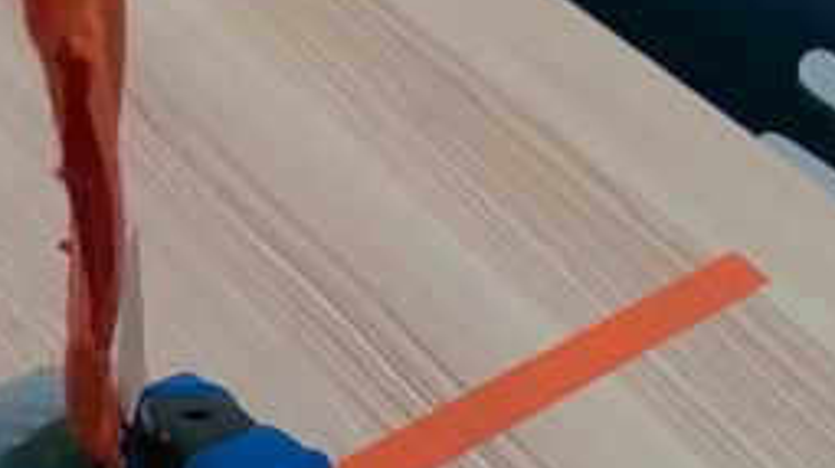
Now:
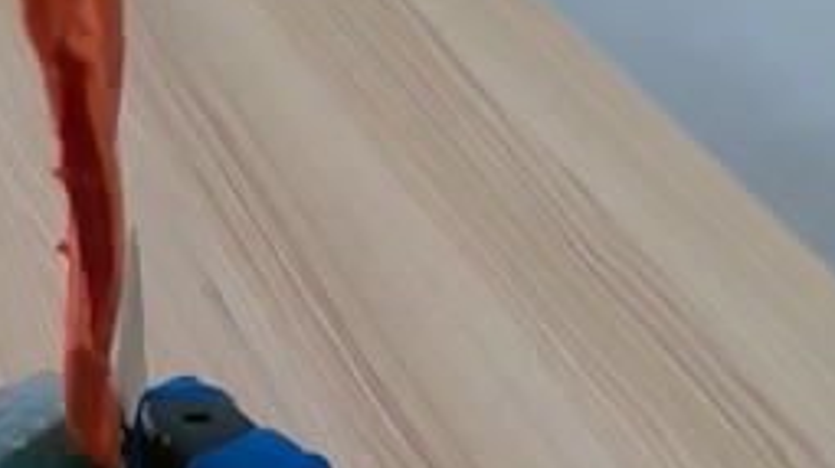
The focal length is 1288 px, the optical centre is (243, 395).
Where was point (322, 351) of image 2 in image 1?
[1, 1]
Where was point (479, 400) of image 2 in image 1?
[142, 23]
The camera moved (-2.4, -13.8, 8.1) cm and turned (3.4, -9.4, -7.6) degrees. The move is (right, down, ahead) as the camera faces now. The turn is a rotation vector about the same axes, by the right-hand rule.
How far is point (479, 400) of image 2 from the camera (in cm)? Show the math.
In image 1: (142, 23)
Lens distortion: small
Without the rotation = (142, 23) rotated by (-3.4, 9.4, 7.6) degrees = (398, 107)
Parallax in y = 107 - 400 = -293 px
Pixels from centre = 107 - 395 = -288 px
Depth = (focal length * move down - pixels from centre * move ahead) / parallax = (1288 * (-13.8) - (-288) * 8.1) / (-293) = (-17774.4 - (-2332.8)) / (-293) = -15441.6 / (-293) = 52.7 cm
